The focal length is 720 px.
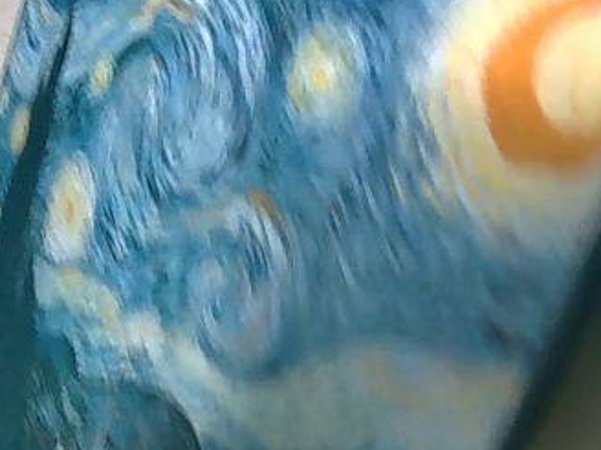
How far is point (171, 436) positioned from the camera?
0.376 ft

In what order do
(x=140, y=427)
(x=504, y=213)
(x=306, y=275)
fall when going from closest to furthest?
(x=504, y=213) < (x=306, y=275) < (x=140, y=427)

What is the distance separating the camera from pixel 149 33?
139 millimetres

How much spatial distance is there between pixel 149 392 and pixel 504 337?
0.222ft

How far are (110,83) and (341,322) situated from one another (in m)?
0.081

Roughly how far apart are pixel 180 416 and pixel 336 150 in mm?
50

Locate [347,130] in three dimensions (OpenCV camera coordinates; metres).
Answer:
(0.006, -0.012, 0.096)

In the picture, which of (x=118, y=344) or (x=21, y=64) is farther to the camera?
(x=21, y=64)

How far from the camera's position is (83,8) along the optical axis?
163 millimetres

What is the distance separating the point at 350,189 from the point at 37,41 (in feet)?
0.384

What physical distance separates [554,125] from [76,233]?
0.342ft

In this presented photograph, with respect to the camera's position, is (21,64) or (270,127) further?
(21,64)

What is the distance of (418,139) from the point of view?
0.285 feet

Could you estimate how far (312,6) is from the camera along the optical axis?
10.5cm

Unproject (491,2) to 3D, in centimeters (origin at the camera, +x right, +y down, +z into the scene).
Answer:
(2.2, -2.6, 8.2)

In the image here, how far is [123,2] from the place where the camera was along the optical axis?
0.487 feet

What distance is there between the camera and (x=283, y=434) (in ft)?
0.316

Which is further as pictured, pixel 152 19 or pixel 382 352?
pixel 152 19

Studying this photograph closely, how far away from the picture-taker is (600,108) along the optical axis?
0.231 feet

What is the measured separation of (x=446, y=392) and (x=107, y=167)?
89mm

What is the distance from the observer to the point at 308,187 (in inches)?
3.90

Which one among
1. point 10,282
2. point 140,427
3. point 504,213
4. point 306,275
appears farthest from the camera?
point 10,282

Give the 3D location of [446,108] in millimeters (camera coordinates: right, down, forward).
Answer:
(17, -14, 85)
